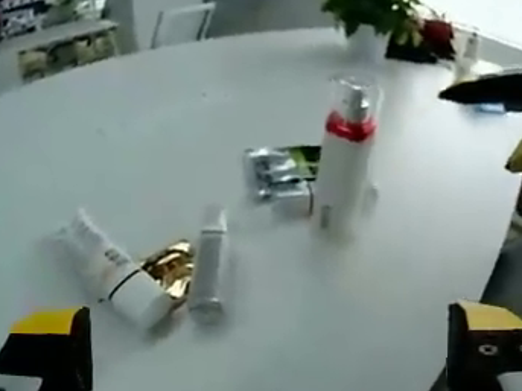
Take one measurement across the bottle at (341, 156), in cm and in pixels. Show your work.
True size ≈ 4.1 cm
Opposite edges: (322, 153), (368, 161)
Size in the image = √((368 − 322)² + (161 − 153)²) = 47 px
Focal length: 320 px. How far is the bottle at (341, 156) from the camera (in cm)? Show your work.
Depth = focal length × true size / size in the image = 320 × 4.1 / 47 = 27.9 cm
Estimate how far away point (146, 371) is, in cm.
19.7
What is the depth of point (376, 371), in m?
0.200
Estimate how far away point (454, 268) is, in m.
0.282
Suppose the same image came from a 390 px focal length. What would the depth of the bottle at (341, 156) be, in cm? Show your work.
Depth = focal length × true size / size in the image = 390 × 4.1 / 47 = 34.0 cm
